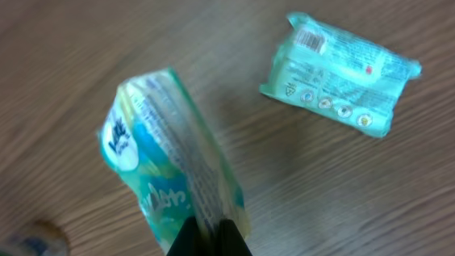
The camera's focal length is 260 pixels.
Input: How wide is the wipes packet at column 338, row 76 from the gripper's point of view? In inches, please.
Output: My estimate is 3.0 in.
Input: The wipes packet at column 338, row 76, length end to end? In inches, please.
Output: 4.5 in, roughly.
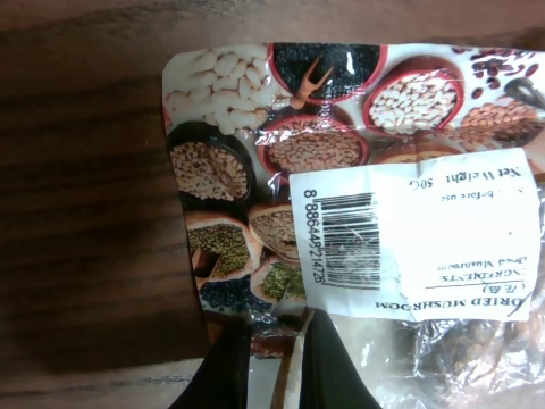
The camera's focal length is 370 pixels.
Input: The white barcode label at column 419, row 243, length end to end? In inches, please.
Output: 2.3 in, roughly.
